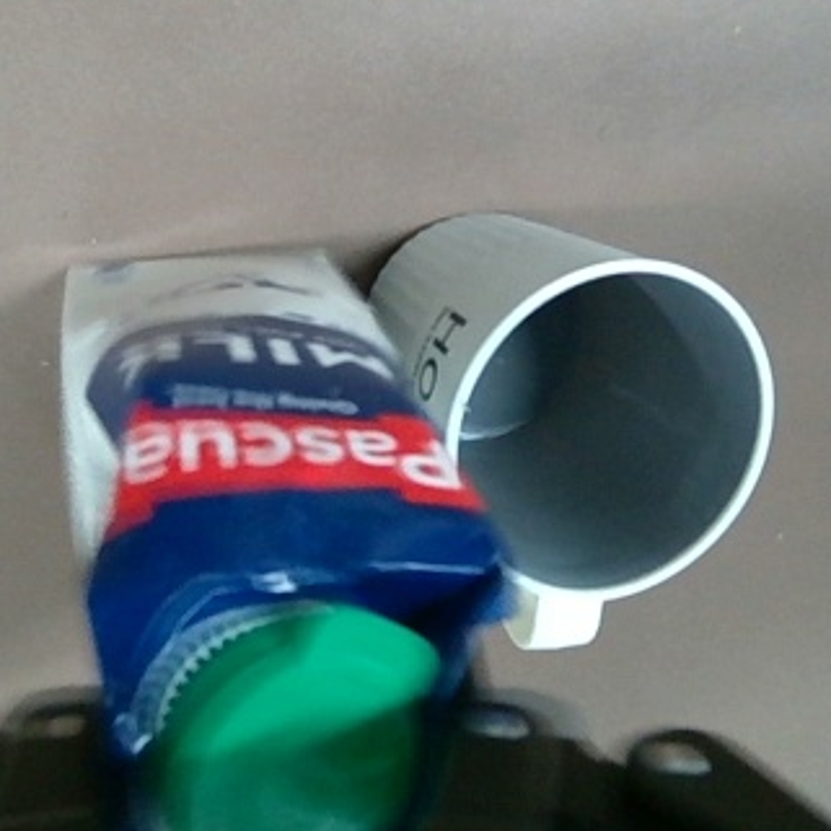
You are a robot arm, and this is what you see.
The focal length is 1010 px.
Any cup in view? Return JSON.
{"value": true}
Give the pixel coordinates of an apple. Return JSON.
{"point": null}
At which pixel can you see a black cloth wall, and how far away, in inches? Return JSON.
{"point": null, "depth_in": null}
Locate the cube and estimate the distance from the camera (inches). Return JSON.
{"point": null, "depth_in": null}
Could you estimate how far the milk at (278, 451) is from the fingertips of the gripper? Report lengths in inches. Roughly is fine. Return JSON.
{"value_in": 2}
